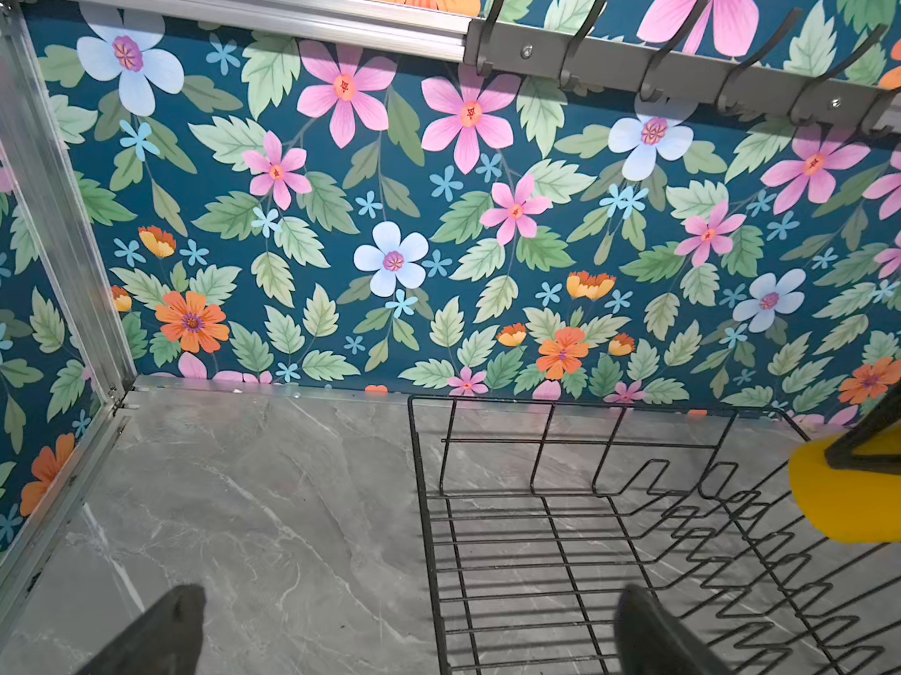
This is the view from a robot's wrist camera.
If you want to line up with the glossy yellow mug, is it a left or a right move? right
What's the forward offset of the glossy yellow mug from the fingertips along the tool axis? ~18.0cm
